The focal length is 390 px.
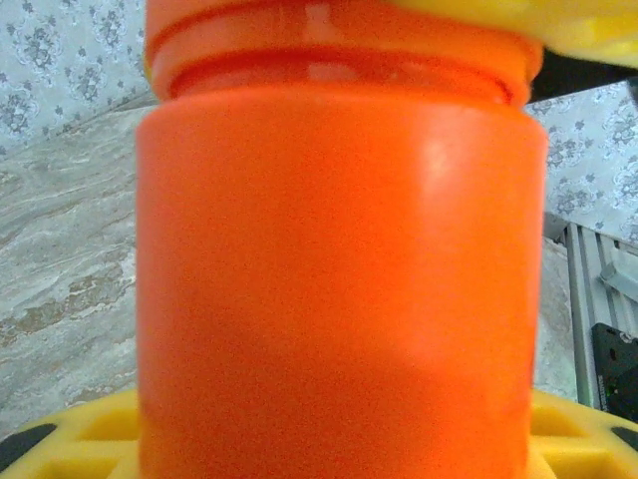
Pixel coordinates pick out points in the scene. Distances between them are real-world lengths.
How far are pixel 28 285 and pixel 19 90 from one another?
27.4 cm

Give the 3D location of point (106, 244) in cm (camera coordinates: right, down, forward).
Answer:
(-23.2, 0.5, 41.5)

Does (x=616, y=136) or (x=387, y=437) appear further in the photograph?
(x=616, y=136)

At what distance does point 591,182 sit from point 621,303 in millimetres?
186

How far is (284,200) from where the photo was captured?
43 mm

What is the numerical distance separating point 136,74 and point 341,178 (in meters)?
0.728

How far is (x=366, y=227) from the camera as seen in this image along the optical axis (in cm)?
4.3

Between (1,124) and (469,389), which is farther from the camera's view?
(1,124)

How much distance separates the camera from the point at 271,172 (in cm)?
4.3

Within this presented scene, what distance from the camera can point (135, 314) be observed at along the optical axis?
36.6cm

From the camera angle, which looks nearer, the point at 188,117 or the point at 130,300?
the point at 188,117

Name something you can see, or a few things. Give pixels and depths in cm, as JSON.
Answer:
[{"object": "bottle", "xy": [339, 270], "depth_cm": 4.3}]

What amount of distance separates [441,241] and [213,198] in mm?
26

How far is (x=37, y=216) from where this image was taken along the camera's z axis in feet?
1.388

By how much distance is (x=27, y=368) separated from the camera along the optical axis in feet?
1.027

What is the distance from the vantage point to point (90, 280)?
38.1cm

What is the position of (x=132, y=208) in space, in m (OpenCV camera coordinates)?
(-0.227, -0.038, 0.461)

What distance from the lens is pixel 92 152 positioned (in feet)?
1.692
